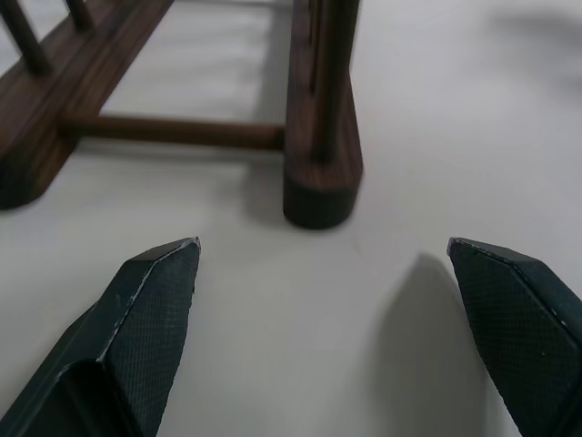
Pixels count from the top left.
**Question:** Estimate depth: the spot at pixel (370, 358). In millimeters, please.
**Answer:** about 91 mm

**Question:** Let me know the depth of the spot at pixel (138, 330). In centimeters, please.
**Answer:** about 6.4 cm

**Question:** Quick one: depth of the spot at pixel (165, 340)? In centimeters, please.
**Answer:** about 7.6 cm

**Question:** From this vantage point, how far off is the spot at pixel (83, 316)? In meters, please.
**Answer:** about 0.081 m

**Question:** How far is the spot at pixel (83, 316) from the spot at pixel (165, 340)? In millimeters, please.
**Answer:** about 22 mm

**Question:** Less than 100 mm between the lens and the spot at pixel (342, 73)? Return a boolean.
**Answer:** true

